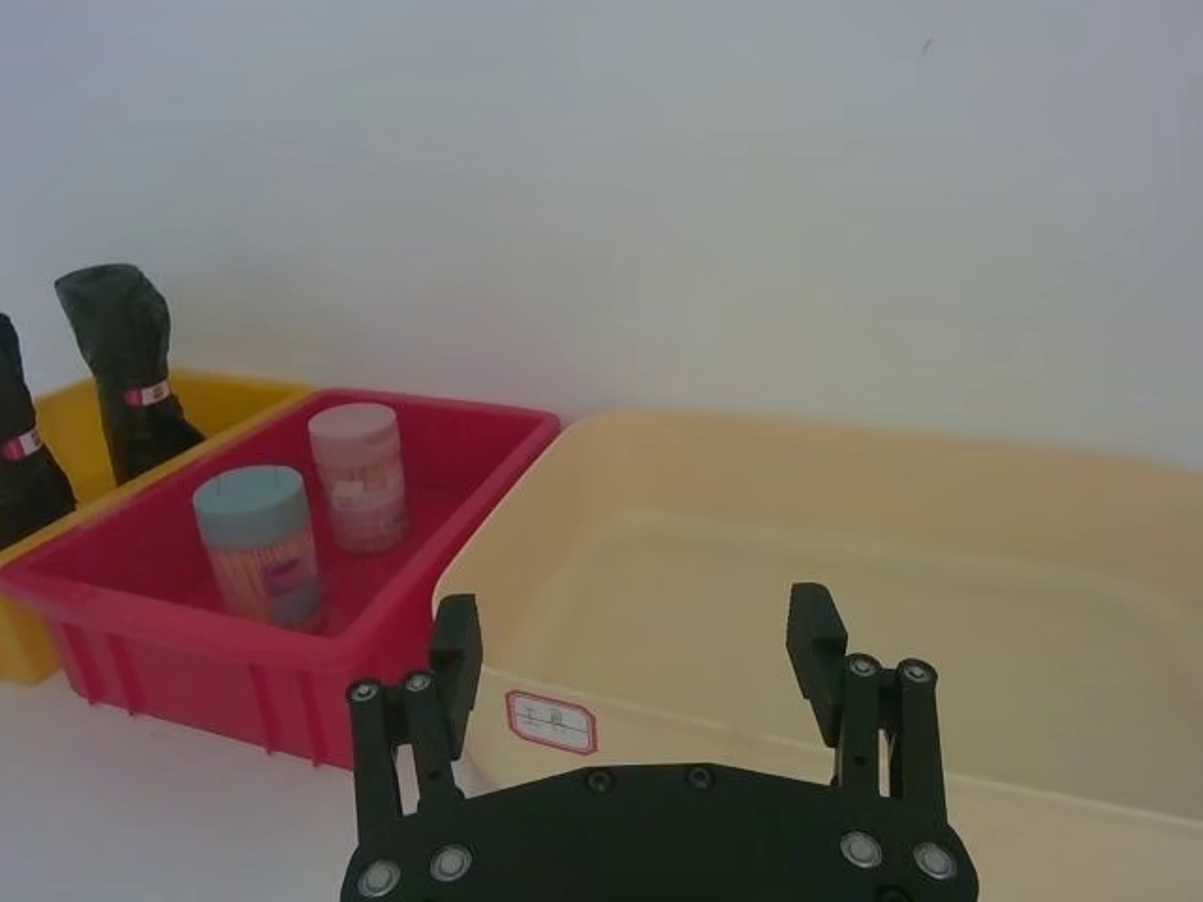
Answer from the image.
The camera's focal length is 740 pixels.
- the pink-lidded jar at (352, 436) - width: 4 cm.
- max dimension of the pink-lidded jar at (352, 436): 9 cm.
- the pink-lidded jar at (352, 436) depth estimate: 41 cm.
